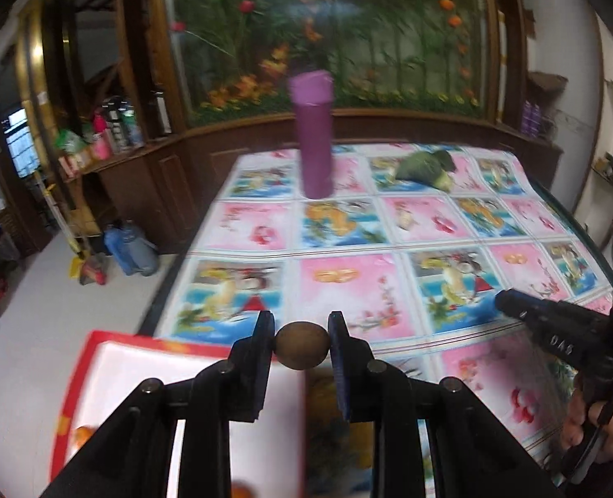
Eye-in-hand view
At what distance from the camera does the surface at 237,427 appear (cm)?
Approx. 17 cm.
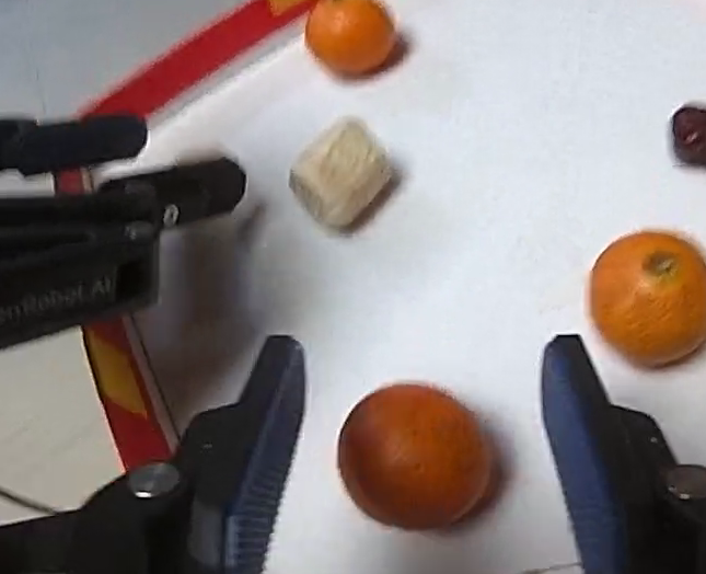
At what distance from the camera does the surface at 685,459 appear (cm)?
Approx. 14 cm.
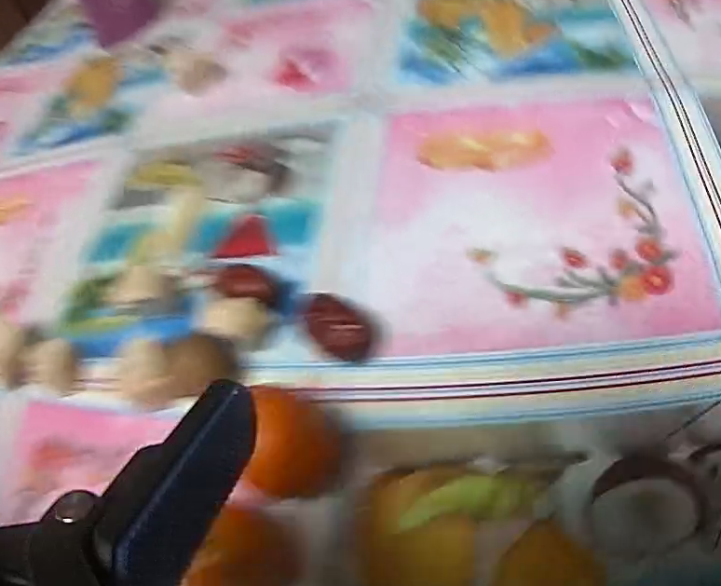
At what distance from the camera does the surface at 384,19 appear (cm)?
Approx. 32 cm.
